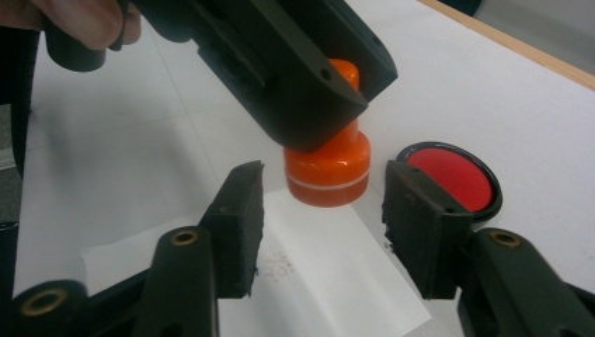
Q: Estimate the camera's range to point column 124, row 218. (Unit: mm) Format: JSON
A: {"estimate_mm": 174}
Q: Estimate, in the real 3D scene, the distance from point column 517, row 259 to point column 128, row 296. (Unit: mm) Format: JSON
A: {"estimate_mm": 81}
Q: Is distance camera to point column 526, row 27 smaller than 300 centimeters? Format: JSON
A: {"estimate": true}
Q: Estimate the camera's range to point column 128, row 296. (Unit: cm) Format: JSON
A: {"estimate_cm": 6}
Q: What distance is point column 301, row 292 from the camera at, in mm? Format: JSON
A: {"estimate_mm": 154}
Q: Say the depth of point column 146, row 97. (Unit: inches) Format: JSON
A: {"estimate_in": 10}
